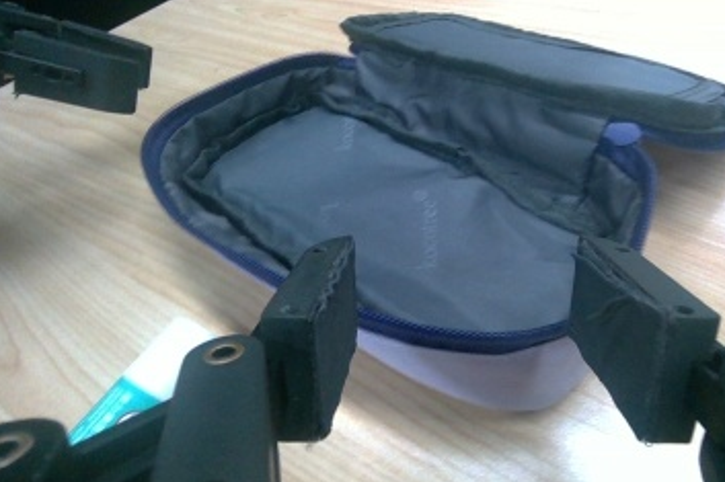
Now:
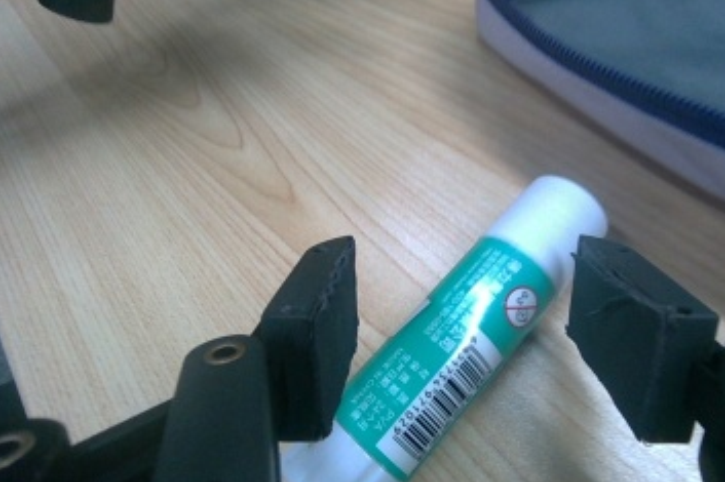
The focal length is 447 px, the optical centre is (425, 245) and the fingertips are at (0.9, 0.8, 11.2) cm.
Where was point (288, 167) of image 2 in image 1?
[21, 335]
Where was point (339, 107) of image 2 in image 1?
[76, 273]
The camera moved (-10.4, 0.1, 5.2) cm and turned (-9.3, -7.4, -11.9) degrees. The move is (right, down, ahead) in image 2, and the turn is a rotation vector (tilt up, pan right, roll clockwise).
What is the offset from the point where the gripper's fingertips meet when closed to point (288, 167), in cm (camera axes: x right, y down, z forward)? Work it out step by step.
Match in image 1: (21, 335)
Lens distortion: small
Corrected for the turn = (21, 335) rotated by (9.3, 7.4, 11.9) degrees = (115, 186)
Shift in x = 115 - 288 = -173 px
Pixels from centre = 115 - 425 = -310 px
Depth = (focal length * move right - pixels from centre * move ahead) / shift = (447 * (-10.4) - (-310) * 5.2) / (-173) = (-4648.8 - (-1612)) / (-173) = -3036.8 / (-173) = 17.6 cm
Right of the camera = (x - centre x) * depth / focal length = (288 - 425) * 17.6 / 447 = -5.4 cm
Down from the camera = (y - centre y) * depth / focal length = (167 - 245) * 17.6 / 447 = -3.1 cm
Offset = (right, down, depth) - fingertips = (-5.4, -3.1, 17.6) - (0.9, 0.8, 11.2) = (-6.3, -3.9, 6.4) cm
Is that point where the fingertips would close? no
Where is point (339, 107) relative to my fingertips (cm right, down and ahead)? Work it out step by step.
Match in image 1: (76, 273)
Lens distortion: small
Corrected for the turn = (76, 273) rotated by (9.3, 7.4, 11.9) degrees = (165, 139)
Shift in x = 165 - 339 = -174 px
Pixels from centre = 165 - 425 = -260 px
Depth = (focal length * move right - pixels from centre * move ahead) / shift = (447 * (-10.4) - (-260) * 5.2) / (-174) = (-4648.8 - (-1352)) / (-174) = -3296.8 / (-174) = 18.9 cm
Right of the camera = (x - centre x) * depth / focal length = (339 - 425) * 18.9 / 447 = -3.6 cm
Down from the camera = (y - centre y) * depth / focal length = (107 - 245) * 18.9 / 447 = -5.8 cm
Offset = (right, down, depth) - fingertips = (-3.6, -5.8, 18.9) - (0.9, 0.8, 11.2) = (-4.5, -6.6, 7.7) cm
Is that point where the fingertips would close? no
